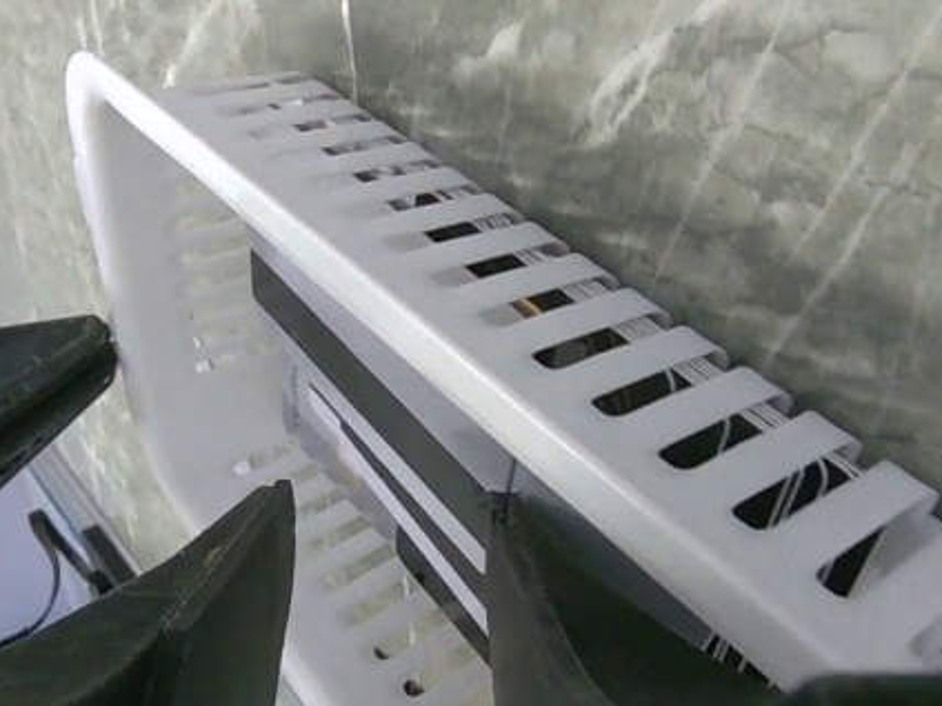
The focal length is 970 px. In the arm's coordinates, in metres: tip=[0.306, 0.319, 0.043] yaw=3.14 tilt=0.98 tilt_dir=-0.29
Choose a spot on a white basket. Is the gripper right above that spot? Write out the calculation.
White basket: at (214, 158)
Going straight down, the gripper lands at: (476, 465)
Gap right in the image: about -0.031 m
Gap up in the image: about 0.049 m
Image right, in the arm's axes = (cos(yaw), sin(yaw)) = (cos(3.14), sin(3.14)) = (-1.000, 0.002)
Image up, in the arm's axes = (-sin(yaw), cos(yaw)) = (-0.002, -1.000)
Move = gap right * image right + gap up * image up = -0.031 * (-1.000, 0.002) + 0.049 * (-0.002, -1.000) = (0.031, -0.049) m
New position = tip + move = (0.306, 0.319) + (0.031, -0.049) = (0.337, 0.270) m
Distance to move = sqrt(0.031^2 + (-0.049)^2) = 0.058 m
Lined up (within 0.02 m)? 0.058 >= 0.02, so no
